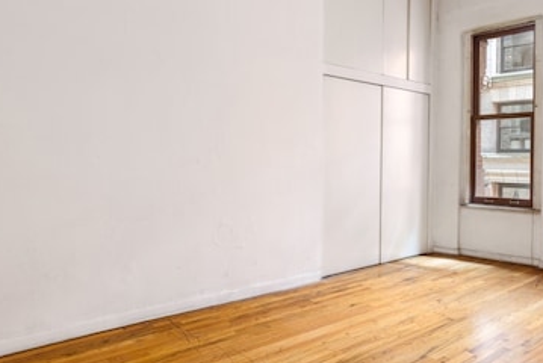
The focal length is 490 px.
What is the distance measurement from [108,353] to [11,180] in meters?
1.20

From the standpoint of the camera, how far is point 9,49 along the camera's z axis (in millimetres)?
3075

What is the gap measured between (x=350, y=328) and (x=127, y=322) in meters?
1.59

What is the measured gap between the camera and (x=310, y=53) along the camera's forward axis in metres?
4.68

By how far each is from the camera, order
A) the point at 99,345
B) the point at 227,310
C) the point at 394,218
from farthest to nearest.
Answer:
1. the point at 394,218
2. the point at 227,310
3. the point at 99,345

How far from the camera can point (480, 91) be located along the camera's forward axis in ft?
19.0

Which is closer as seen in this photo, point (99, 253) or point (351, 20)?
point (99, 253)

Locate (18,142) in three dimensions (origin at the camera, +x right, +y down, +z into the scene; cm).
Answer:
(-153, -24, 313)

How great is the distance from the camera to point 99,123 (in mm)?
3427

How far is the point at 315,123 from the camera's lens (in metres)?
4.75

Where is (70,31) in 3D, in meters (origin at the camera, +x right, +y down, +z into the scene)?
(-1.30, -0.99, 3.29)

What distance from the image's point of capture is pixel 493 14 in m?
5.52

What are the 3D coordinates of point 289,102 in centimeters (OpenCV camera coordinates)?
(18, -74, 452)

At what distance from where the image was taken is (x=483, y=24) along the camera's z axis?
221 inches

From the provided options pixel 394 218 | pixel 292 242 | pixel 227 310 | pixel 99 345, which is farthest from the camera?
pixel 394 218

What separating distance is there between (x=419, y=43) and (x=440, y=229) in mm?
2396

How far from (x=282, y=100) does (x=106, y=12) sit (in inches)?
65.3

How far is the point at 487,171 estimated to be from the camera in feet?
19.2

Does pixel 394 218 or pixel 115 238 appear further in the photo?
pixel 394 218

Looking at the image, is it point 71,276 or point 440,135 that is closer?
point 71,276

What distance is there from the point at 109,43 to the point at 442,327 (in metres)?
3.06

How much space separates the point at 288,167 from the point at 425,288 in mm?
1719

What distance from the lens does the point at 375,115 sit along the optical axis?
5.42 metres
